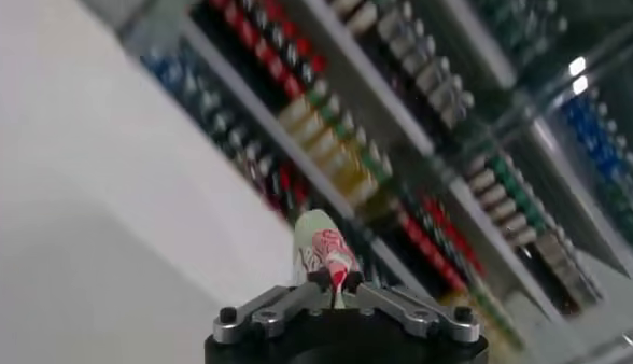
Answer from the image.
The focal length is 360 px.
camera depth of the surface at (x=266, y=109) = 1179 mm
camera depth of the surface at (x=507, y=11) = 1164 mm
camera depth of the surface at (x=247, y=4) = 1119 mm
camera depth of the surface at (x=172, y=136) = 433 mm
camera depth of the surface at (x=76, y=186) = 274 mm
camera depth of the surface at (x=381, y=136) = 1526 mm
